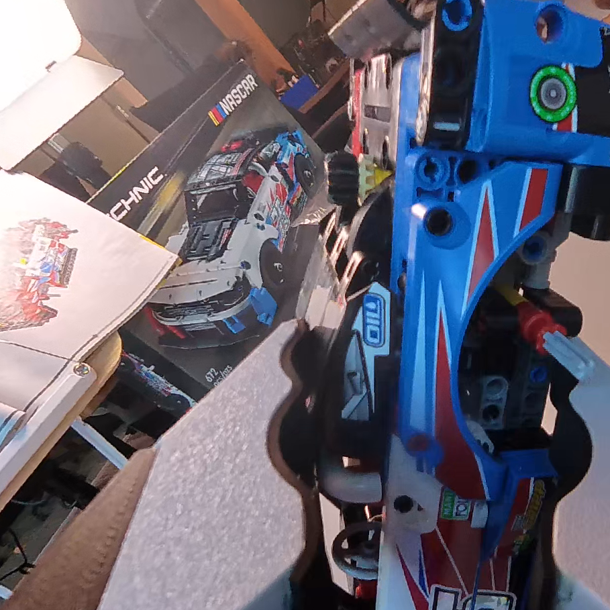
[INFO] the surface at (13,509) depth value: 1620 mm
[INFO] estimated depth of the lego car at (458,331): 96 mm
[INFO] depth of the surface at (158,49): 806 mm
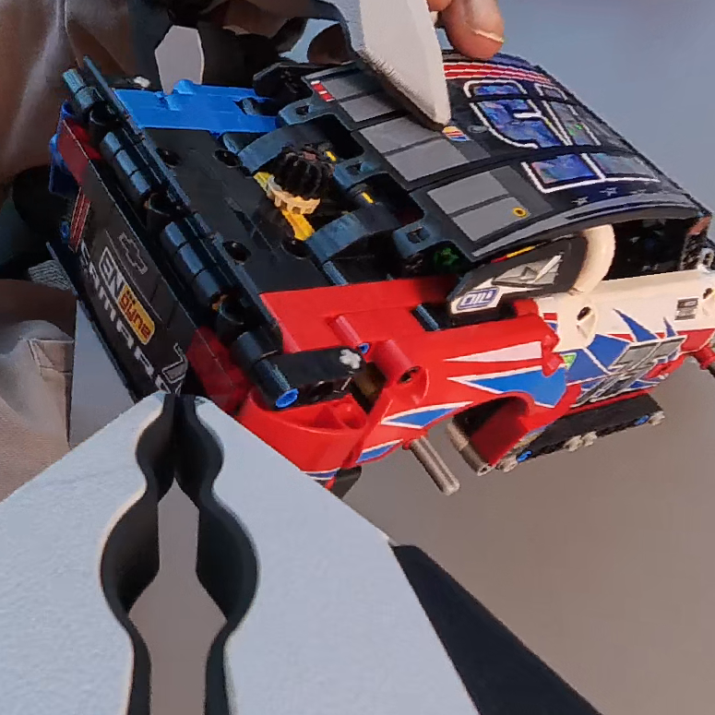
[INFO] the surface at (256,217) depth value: 166 mm
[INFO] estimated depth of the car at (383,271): 176 mm
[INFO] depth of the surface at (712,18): 408 mm
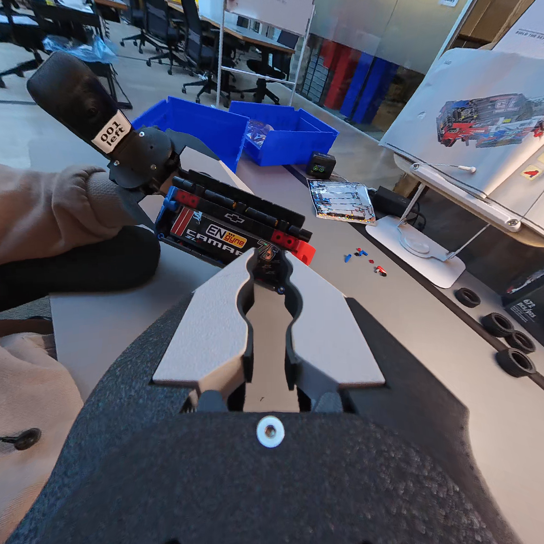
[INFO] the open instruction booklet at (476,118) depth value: 405 mm
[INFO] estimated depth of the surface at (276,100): 3584 mm
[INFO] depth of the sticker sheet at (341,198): 617 mm
